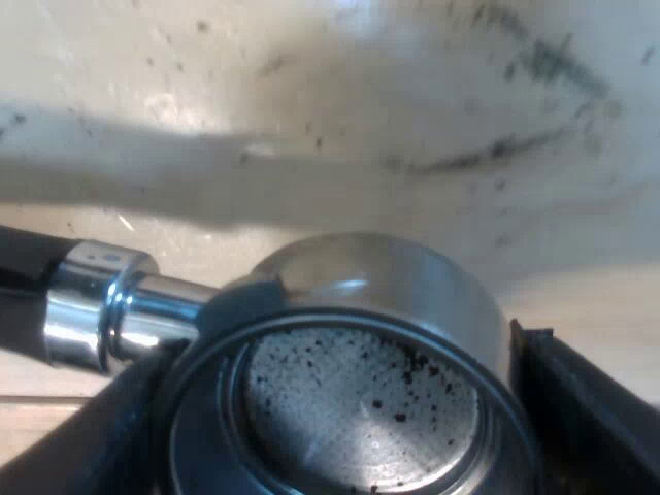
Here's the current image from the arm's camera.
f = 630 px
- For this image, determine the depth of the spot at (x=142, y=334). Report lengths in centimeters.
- 11.3 cm
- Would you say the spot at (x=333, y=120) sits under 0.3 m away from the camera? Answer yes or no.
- yes
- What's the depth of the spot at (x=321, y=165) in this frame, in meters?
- 0.154 m
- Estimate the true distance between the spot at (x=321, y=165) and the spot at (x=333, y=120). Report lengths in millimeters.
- 12 mm
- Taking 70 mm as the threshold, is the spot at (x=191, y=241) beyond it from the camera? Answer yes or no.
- yes
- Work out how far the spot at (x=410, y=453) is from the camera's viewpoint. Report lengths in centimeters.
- 11.7 cm
